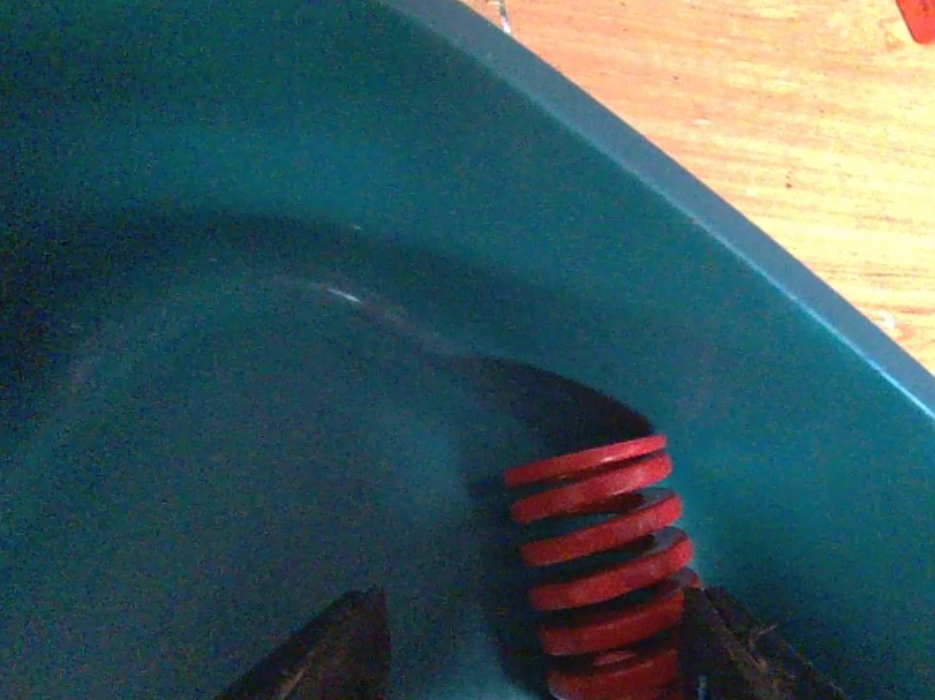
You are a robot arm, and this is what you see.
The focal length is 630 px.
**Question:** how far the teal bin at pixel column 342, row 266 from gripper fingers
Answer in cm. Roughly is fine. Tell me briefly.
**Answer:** Close to 7 centimetres.

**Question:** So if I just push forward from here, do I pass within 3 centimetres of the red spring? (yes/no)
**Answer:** yes

